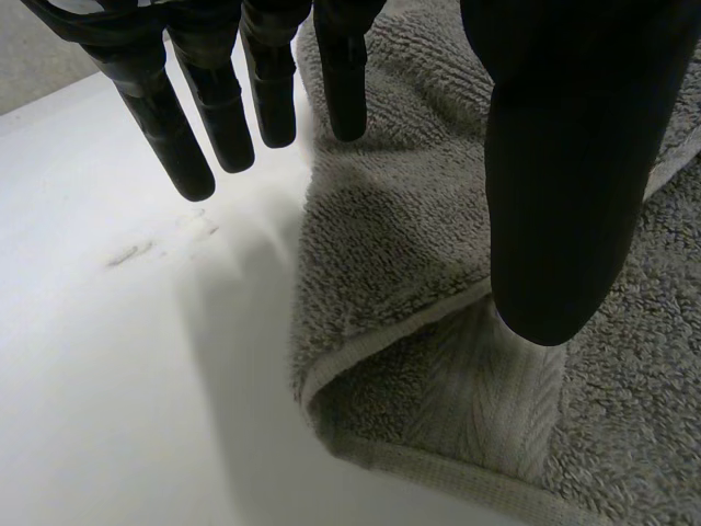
Prompt: Depth to point 298,171, please. (Unit: centimetres)
Response: The camera is 24.5 cm from point 298,171.

Prompt: Compare the depth of point 41,173 and point 175,491. Which is farther?
Response: I think point 41,173.

Prompt: Find which of point 179,453 and point 122,218 lies farther from the camera.
Response: Point 122,218 is farther.

Prompt: At what distance from the camera does point 50,205 appear (centimetres)?
Response: I'd say 31.6 cm.

Prompt: Say how far point 298,171 is from point 66,251. (Unit: centimetres)
Response: roughly 15.0 cm

Prompt: Tell me how far into the scene point 66,251 sits, measured from the camera. (Unit: centimetres)
Response: I'd estimate 25.8 cm.

